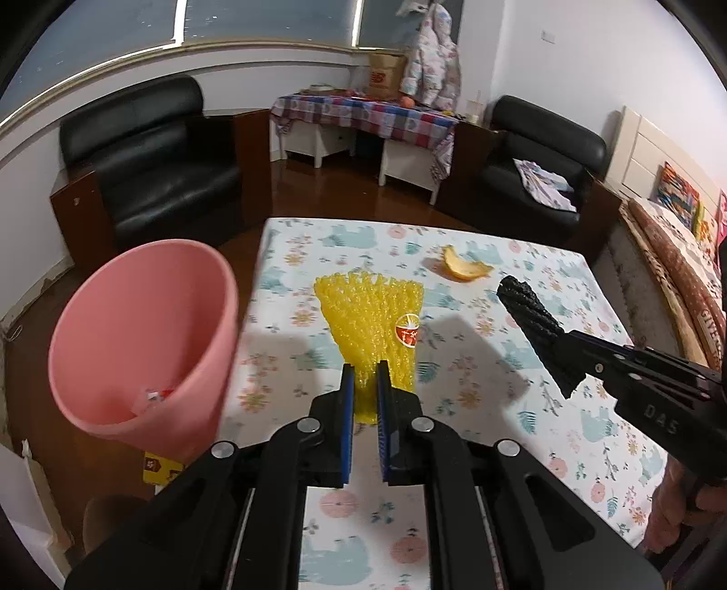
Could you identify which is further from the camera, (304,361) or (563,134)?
(563,134)

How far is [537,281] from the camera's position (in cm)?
34.1

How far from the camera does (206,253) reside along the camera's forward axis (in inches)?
9.82

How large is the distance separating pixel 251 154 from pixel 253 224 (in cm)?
33.8

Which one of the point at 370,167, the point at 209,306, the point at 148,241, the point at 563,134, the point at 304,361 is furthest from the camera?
the point at 370,167

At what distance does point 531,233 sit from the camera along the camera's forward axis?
1189 mm

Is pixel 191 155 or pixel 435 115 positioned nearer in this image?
pixel 191 155

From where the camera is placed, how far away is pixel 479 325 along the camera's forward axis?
10.81 inches

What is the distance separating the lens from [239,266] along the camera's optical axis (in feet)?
3.349

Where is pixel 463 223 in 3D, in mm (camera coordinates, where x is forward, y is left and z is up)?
(1445, -549, 418)

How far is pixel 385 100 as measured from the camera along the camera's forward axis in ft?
4.809

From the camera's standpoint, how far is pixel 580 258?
390 mm

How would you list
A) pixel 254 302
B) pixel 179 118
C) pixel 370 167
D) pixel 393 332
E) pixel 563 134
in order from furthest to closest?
pixel 370 167
pixel 563 134
pixel 179 118
pixel 254 302
pixel 393 332

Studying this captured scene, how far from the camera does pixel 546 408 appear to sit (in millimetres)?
206

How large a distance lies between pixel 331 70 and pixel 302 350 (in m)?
2.496

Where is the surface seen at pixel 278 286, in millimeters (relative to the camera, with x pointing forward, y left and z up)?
(275, 87, 13)

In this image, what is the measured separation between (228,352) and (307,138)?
196.9cm

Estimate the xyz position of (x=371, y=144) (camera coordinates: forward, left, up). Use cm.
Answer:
(199.2, -5.5, 123.8)

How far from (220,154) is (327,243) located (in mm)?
984

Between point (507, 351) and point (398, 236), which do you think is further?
point (398, 236)

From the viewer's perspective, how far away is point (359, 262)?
320 mm

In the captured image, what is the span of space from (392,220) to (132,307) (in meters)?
1.275

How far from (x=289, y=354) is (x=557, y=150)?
1.872 m
